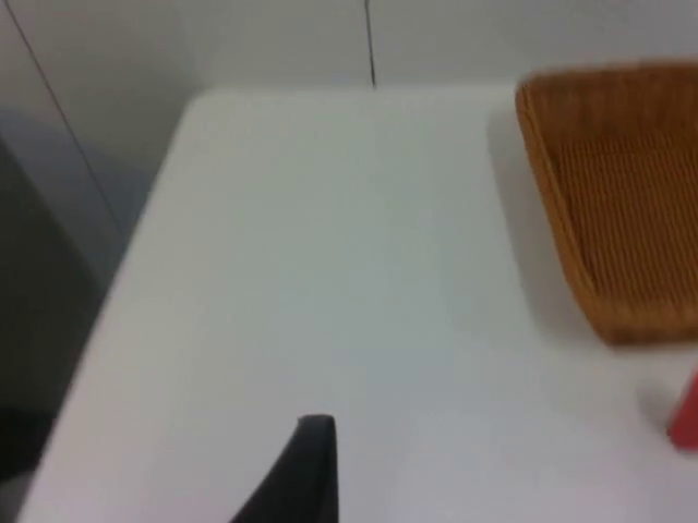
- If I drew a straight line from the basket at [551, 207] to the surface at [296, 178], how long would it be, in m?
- 0.255 meters.
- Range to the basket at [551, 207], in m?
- 0.551 meters.
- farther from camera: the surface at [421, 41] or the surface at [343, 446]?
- The surface at [421, 41].
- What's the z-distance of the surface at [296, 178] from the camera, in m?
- 0.673 meters.
